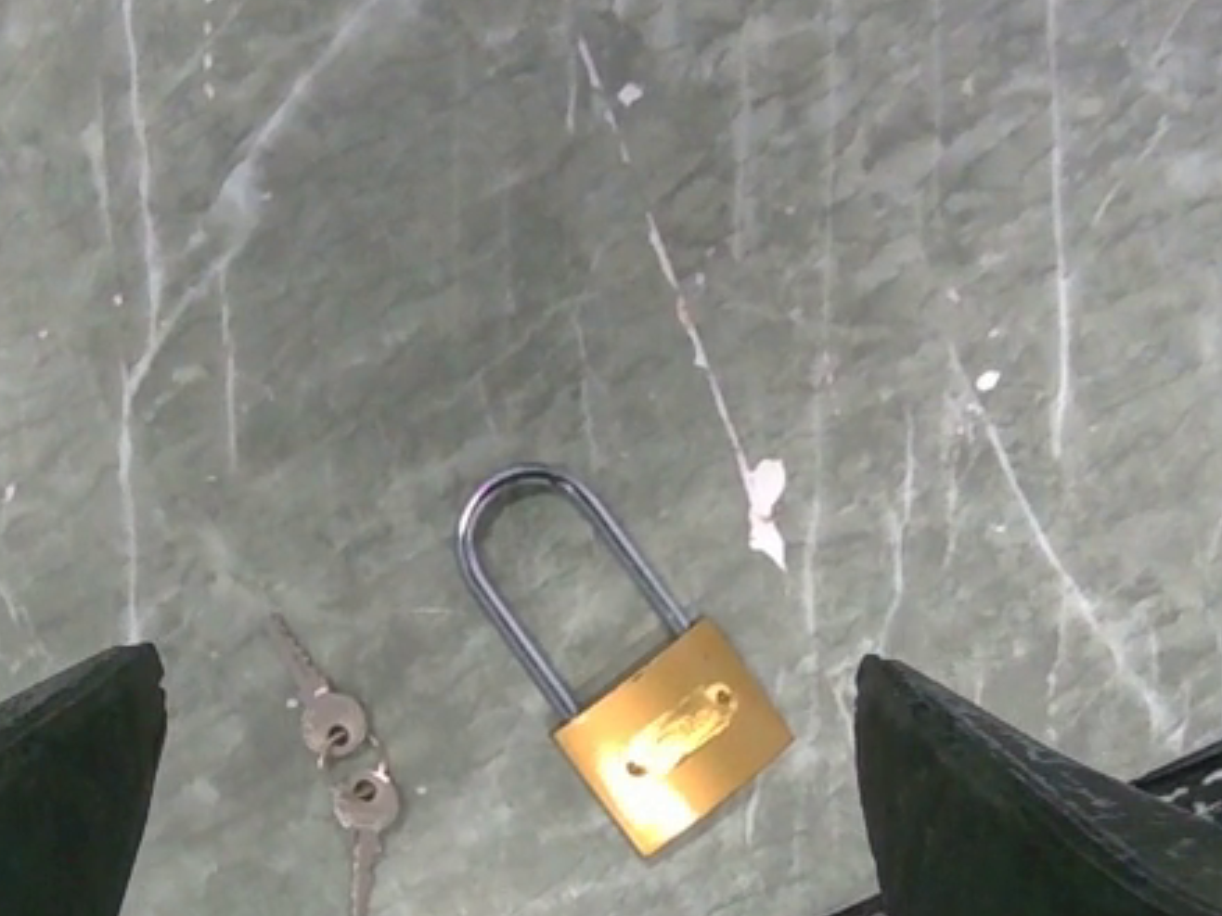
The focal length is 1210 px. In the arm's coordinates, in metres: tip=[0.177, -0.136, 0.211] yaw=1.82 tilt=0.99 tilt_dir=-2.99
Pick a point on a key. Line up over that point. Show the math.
Key: at (332, 711)
Going straight down, the gripper lands at: (427, 663)
Gap right in the image ≈ -0.027 m
Gap up in the image ≈ -0.014 m
Image right, in the arm's axes = (cos(yaw), sin(yaw)) = (cos(1.82), sin(1.82)) = (-0.247, 0.969)
Image up, in the arm's axes = (-sin(yaw), cos(yaw)) = (-0.969, -0.247)
Move = gap right × image right + gap up × image up = -0.027 × (-0.247, 0.969) + (-0.014) × (-0.969, -0.247) = (0.020, -0.023) m
New position = tip + move = (0.177, -0.136) + (0.020, -0.023) = (0.197, -0.159) m
Distance to move = √(0.020² + (-0.023)²) = 0.030 m
Lined up to begin with (within 0.02 m)? 0.030 ≥ 0.02, so no
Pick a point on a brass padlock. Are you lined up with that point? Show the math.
Brass padlock: at (675, 739)
Going straight down, the gripper lands at: (427, 663)
Gap right in the image ≈ 0.069 m
Gap up in the image ≈ -0.021 m
Image right, in the arm's axes = (cos(yaw), sin(yaw)) = (cos(1.82), sin(1.82)) = (-0.247, 0.969)
Image up, in the arm's axes = (-sin(yaw), cos(yaw)) = (-0.969, -0.247)
Move = gap right × image right + gap up × image up = 0.069 × (-0.247, 0.969) + (-0.021) × (-0.969, -0.247) = (0.003, 0.072) m
New position = tip + move = (0.177, -0.136) + (0.003, 0.072) = (0.180, -0.064) m
Distance to move = √(0.003² + 0.072²) = 0.072 m
Lined up (within 0.02 m)? 0.072 ≥ 0.02, so no
